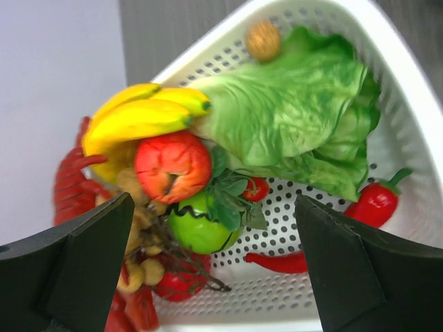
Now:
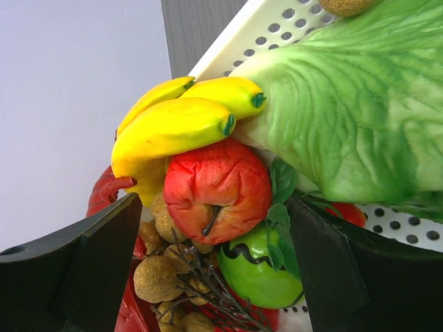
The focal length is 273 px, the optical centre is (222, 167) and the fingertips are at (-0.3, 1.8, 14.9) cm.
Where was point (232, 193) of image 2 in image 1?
[185, 166]
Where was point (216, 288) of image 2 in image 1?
[168, 239]
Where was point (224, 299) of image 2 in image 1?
[173, 247]
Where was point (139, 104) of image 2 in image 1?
[116, 99]
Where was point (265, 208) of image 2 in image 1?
[207, 178]
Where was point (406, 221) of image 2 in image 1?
[286, 184]
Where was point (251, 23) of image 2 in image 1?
[203, 53]
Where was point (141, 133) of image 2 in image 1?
[124, 121]
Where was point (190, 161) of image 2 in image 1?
[157, 142]
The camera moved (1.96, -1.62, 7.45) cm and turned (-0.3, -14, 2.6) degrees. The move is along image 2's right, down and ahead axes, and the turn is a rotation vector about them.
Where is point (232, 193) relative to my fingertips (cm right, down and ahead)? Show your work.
In image 1: (185, 166)
Lens distortion: small
Corrected for the turn = (185, 166) rotated by (0.3, 14, -2.6) degrees = (252, 165)
Shift in y = 165 − 193 = -28 px
Pixels from centre = 165 − 167 = -2 px
Depth = (focal length × move down − pixels from centre × move ahead) ÷ shift = (273 × (-1.62) − (-2) × 7.45) ÷ (-28) = (-442.26 − (-14.9)) ÷ (-28) = -427.36 ÷ (-28) = 15.3 cm
Right of the camera = (x − centre x) × depth ÷ focal length = (232 − 222) × 15.3 ÷ 273 = 0.6 cm
Down from the camera = (y − centre y) × depth ÷ focal length = (193 − 167) × 15.3 ÷ 273 = 1.5 cm
Offset = (right, down, depth) − fingertips = (0.6, 1.5, 15.3) − (-0.3, 1.8, 14.9) = (0.9, -0.3, 0.4) cm
Would the fingertips close on that exact spot? yes
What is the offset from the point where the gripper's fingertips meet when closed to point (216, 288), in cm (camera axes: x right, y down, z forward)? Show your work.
In image 1: (168, 239)
Lens distortion: small
Corrected for the turn = (168, 239) rotated by (0.3, 14, -2.6) degrees = (239, 237)
Shift in y = 237 − 288 = -51 px
Pixels from centre = 237 − 167 = 70 px
Depth = (focal length × move down − pixels from centre × move ahead) ÷ shift = (273 × (-1.62) − 70 × 7.45) ÷ (-51) = (-442.26 − 521.5) ÷ (-51) = -963.76 ÷ (-51) = 18.9 cm
Right of the camera = (x − centre x) × depth ÷ focal length = (216 − 222) × 18.9 ÷ 273 = -0.4 cm
Down from the camera = (y − centre y) × depth ÷ focal length = (288 − 167) × 18.9 ÷ 273 = 8.4 cm
Offset = (right, down, depth) − fingertips = (-0.4, 8.4, 18.9) − (-0.3, 1.8, 14.9) = (-0.1, 6.6, 4.0) cm
Would the fingertips close on that exact spot? no
